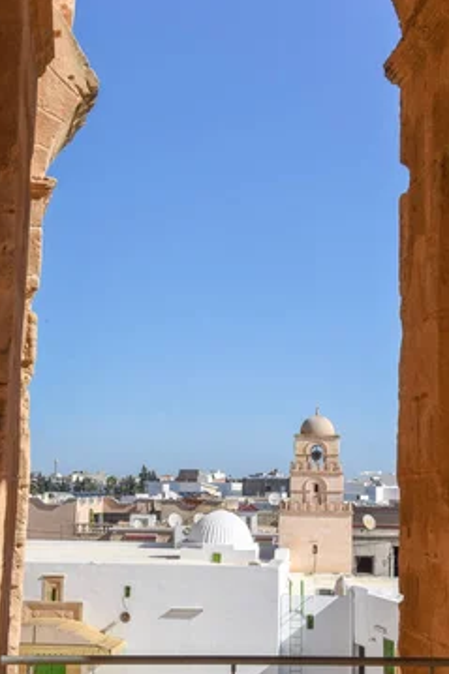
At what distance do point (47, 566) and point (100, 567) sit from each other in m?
1.14

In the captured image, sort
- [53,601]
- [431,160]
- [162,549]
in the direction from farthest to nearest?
1. [162,549]
2. [53,601]
3. [431,160]

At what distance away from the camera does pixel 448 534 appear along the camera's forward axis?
494 cm

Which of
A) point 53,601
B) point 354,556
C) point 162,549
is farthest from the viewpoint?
point 354,556

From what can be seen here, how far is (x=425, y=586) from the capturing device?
5.38 m

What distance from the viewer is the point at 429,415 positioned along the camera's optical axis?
5157mm

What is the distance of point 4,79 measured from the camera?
4.53 meters

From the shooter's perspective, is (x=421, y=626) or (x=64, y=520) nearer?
(x=421, y=626)

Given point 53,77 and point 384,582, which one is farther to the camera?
point 384,582

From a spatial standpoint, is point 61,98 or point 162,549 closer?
point 61,98

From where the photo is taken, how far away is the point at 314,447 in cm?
4398

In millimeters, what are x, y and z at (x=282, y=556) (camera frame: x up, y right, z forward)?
(-6071, 1615, 30941)

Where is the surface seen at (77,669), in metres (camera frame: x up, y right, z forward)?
(-5.40, -2.38, 18.31)

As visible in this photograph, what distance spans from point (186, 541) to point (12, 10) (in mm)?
28370

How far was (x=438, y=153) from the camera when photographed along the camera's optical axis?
526cm

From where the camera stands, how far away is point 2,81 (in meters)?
4.52

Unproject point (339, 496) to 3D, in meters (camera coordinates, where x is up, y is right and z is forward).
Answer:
(-5.80, 4.18, 40.59)

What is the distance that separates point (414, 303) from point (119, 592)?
1994 cm

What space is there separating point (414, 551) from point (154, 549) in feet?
82.6

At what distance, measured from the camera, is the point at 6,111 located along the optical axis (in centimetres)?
451

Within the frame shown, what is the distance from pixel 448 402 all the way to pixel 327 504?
35.6m

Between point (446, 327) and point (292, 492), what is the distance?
36.4 meters
